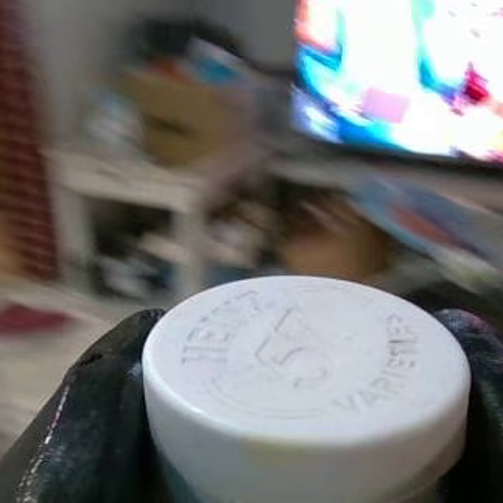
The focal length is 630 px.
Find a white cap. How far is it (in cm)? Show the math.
Pixel: (307, 399)
Edge pixels: (151, 427), (463, 427)
Apparent size = 463 − 151 = 312 px
Real size ≈ 3.3 cm
Distance = focal length × real size ÷ apparent size = 630 × 3.3 ÷ 312 = 6.7 cm
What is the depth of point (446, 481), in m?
0.071
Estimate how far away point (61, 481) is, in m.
0.058
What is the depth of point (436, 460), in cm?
6.5
